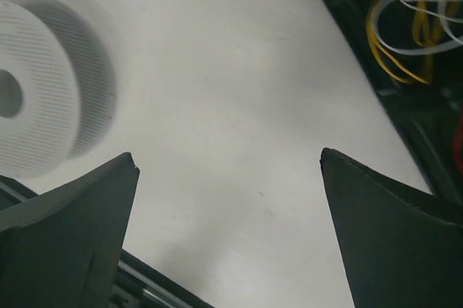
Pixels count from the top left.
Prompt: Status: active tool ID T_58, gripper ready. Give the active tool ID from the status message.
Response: T_58

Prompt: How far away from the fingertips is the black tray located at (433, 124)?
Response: ~22.0 centimetres.

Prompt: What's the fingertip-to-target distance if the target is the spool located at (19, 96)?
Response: ~33.7 centimetres.

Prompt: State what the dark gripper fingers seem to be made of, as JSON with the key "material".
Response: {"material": "plastic or rubber"}

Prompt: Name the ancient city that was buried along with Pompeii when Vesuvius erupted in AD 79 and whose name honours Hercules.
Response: Herculaneum

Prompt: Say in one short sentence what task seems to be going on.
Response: The open gripper is held over a pale surface with nothing between its fingers, so the exact task isn't clear.

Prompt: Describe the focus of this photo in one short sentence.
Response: The photo is soft and somewhat blurry overall.

